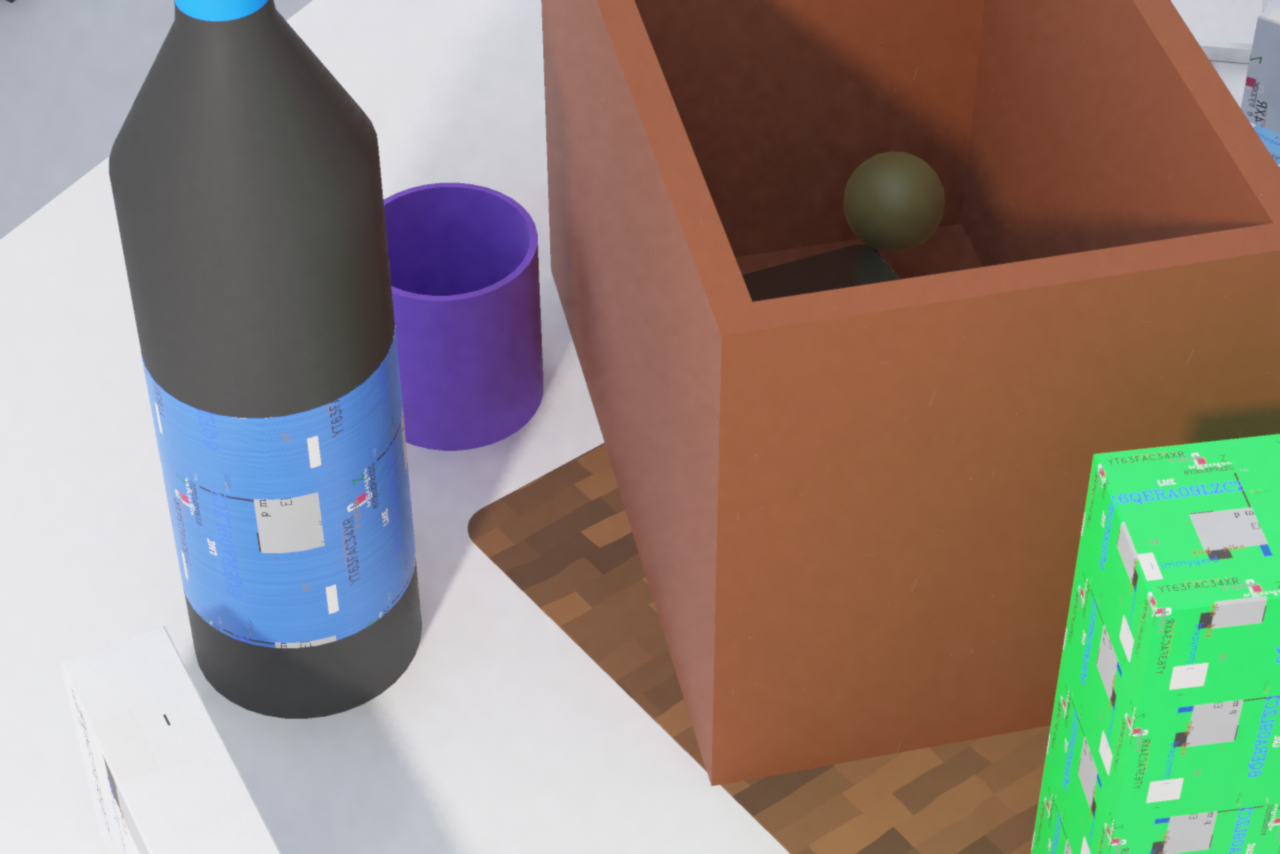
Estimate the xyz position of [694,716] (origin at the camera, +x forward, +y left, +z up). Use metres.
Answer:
(0.982, -0.020, -0.107)

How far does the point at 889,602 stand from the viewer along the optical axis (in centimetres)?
92.1

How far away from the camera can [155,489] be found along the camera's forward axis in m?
1.084

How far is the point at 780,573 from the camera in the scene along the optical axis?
0.898 metres

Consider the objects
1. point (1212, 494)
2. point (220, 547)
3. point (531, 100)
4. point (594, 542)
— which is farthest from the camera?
point (531, 100)

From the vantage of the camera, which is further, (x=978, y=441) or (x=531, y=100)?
(x=531, y=100)

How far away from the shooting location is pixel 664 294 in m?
0.905

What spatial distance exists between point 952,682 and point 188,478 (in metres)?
0.283

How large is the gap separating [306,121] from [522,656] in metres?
0.265

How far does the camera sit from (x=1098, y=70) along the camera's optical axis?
0.993m

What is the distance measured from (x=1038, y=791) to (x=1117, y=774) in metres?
0.165

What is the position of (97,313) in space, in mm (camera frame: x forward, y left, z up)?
(1163, 238, 50)

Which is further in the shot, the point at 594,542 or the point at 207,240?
the point at 594,542

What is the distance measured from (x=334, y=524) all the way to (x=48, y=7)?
195.9cm

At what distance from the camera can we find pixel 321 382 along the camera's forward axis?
885mm

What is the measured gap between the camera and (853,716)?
3.147 feet

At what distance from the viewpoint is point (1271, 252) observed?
846 mm
